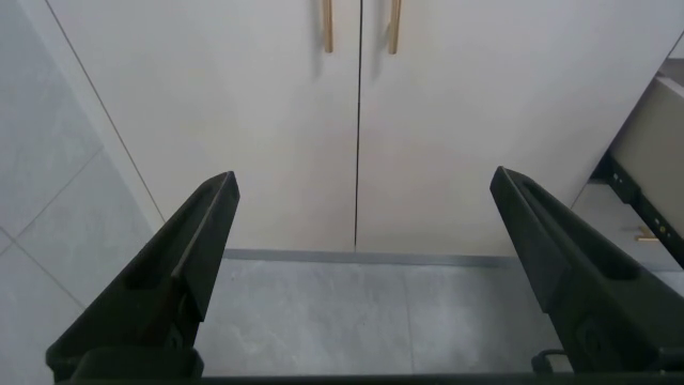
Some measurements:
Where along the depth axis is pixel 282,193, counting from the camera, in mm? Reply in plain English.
Pixel 282,193 sits 650 mm from the camera.
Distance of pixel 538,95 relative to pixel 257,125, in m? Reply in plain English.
The 3D distance between pixel 257,125 and pixel 538,95 comes to 0.420 m.
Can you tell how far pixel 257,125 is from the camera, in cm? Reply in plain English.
The distance from the camera to pixel 257,125 is 55.1 cm.
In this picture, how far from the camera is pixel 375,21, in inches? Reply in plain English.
Pixel 375,21 sits 17.0 in from the camera.
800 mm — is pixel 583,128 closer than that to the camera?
Yes.
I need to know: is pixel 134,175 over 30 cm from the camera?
Yes.
